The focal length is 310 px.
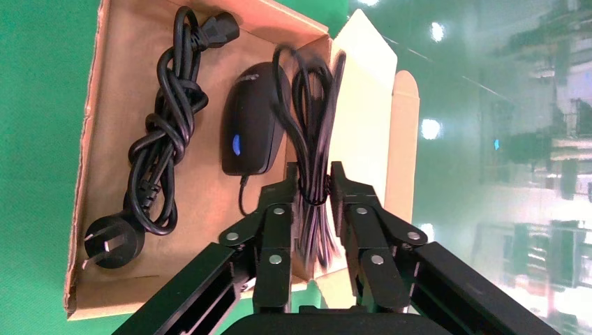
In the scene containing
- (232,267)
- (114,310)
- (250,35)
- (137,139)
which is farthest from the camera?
(250,35)

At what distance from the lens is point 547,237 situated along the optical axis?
34.10 inches

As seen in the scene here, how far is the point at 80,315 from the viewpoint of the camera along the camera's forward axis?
181 millimetres

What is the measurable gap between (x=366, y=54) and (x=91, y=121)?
29.5 cm

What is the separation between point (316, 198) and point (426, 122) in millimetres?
403

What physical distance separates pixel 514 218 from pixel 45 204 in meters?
0.859

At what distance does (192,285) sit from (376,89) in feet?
1.195

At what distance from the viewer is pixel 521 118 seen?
745 mm

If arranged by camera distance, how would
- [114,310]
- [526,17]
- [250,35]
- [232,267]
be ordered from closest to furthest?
1. [232,267]
2. [114,310]
3. [250,35]
4. [526,17]

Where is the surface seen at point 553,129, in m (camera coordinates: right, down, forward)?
(0.753, -0.122, 0.890)

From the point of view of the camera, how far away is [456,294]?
8.1 centimetres

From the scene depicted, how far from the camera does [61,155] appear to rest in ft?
0.687

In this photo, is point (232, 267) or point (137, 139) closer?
point (232, 267)

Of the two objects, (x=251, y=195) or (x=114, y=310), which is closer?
(x=114, y=310)

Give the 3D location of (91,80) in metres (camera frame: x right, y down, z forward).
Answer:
(-0.138, -0.060, 0.202)

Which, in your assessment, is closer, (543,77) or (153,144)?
(153,144)

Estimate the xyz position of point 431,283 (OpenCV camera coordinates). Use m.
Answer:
(0.039, 0.033, 0.089)

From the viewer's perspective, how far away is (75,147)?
21.4cm

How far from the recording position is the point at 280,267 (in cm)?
8.5

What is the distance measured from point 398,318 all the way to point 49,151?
0.241 meters

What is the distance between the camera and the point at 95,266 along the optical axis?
21.6 cm

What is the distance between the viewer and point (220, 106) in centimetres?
27.3
